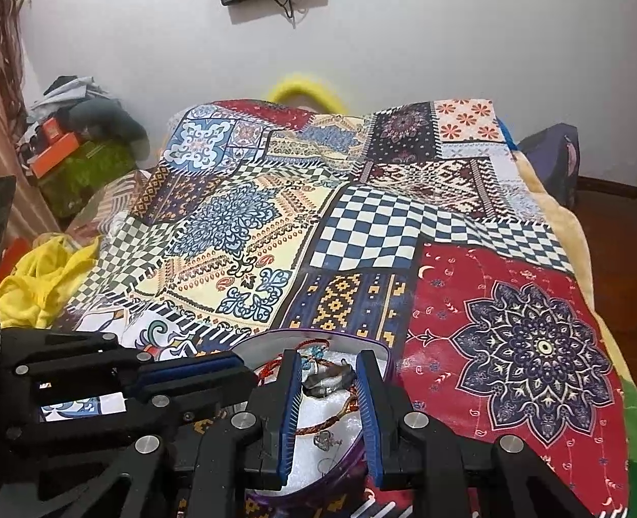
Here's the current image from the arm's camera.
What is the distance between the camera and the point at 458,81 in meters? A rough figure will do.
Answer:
1.05 m
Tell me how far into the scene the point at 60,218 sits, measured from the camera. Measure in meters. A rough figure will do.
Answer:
1.35 m
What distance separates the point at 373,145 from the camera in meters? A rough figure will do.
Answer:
0.59 m
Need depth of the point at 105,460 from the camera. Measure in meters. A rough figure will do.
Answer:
0.06 m
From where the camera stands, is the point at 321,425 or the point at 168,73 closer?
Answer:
the point at 321,425
